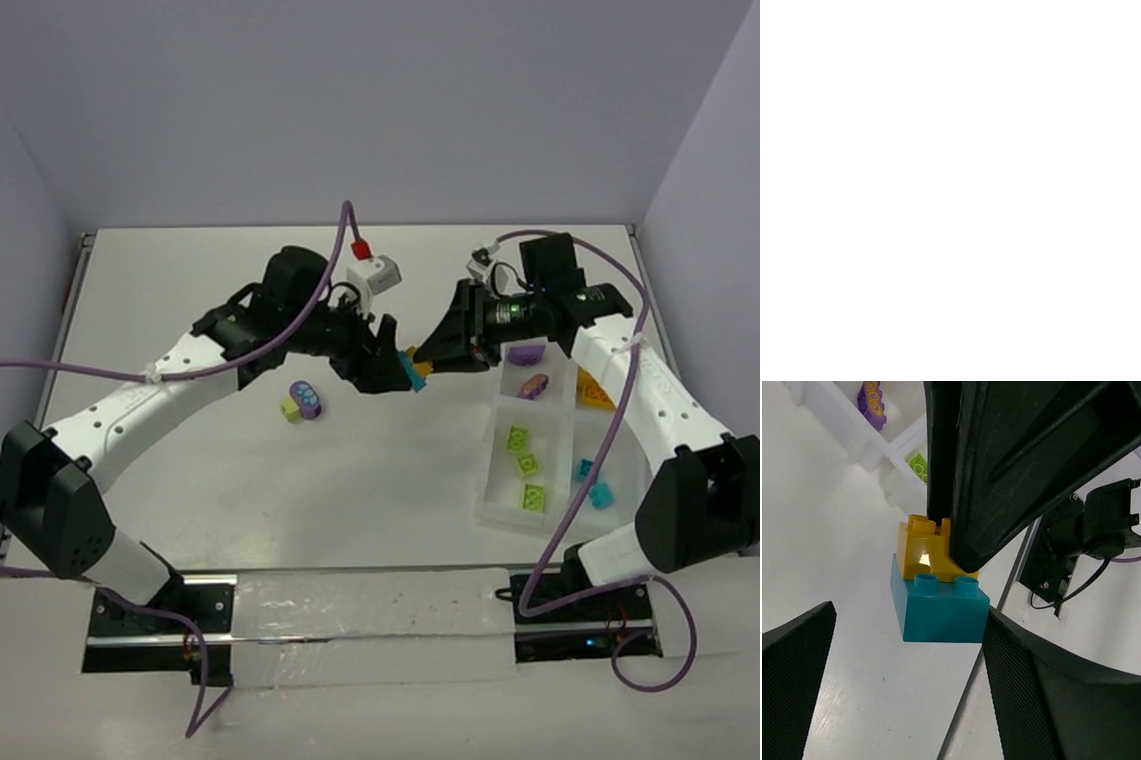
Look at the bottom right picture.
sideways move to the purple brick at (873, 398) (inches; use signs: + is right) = -2.0
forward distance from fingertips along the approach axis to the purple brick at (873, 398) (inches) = 12.1
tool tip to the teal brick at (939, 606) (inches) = 1.8
